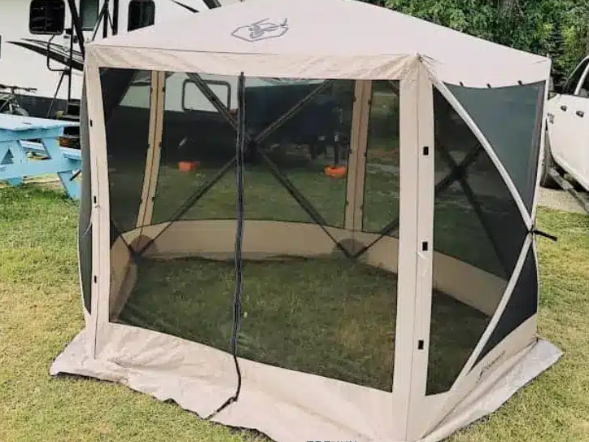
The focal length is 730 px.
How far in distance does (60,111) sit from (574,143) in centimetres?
610

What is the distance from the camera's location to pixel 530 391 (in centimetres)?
353

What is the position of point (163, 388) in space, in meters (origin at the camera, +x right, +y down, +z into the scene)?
(-0.61, 0.78, 3.37)

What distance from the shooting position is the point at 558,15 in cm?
1075

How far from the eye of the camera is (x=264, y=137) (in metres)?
3.58

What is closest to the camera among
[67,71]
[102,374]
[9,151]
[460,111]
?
[460,111]

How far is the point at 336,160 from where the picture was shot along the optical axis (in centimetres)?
391

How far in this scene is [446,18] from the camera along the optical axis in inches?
362

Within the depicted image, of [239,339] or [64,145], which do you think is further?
[64,145]

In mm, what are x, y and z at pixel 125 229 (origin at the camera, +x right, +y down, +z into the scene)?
(-915, 44, 3941)

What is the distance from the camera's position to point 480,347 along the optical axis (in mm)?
3324

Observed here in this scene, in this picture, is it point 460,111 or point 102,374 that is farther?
point 102,374

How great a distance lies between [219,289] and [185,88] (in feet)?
3.55

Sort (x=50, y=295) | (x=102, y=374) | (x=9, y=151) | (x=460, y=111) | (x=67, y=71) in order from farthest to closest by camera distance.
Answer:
(x=67, y=71) → (x=9, y=151) → (x=50, y=295) → (x=102, y=374) → (x=460, y=111)

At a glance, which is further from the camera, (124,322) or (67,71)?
(67,71)

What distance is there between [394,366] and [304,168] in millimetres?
1238

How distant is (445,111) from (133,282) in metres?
1.92

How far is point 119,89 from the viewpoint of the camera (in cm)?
369

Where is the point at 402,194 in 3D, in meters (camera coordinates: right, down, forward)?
(0.42, -0.10, 2.84)

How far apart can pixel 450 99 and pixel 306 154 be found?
3.54ft

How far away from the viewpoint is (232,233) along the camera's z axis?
420 cm

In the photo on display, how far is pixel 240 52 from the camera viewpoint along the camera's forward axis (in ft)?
9.87

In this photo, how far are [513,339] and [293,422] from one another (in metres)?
1.29
